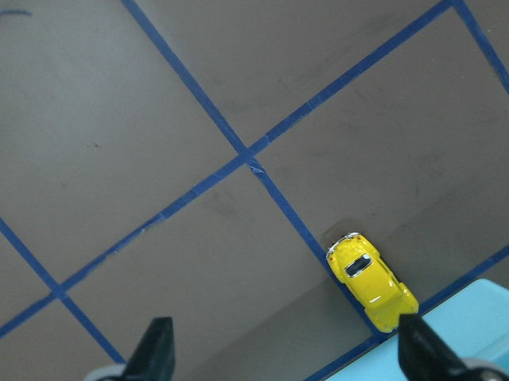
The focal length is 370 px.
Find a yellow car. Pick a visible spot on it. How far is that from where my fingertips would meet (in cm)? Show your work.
Where the fingertips would meet: at (283, 323), depth ≈ 16.0 cm
Yellow car: at (354, 261), depth ≈ 34.5 cm
Ahead = object depth - fingertip depth = 34.5 - 16.0 = 18.5 cm
Right of the fingertips ≈ 8.0 cm
Down from the fingertips ≈ 0.9 cm
Straight-line distance = sqrt(ahead^2 + right^2 + down^2) = sqrt(18.5^2 + 8.0^2 + 0.9^2) = 20.2 cm
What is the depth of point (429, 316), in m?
0.38
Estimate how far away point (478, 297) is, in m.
0.35
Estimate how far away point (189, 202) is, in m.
0.37
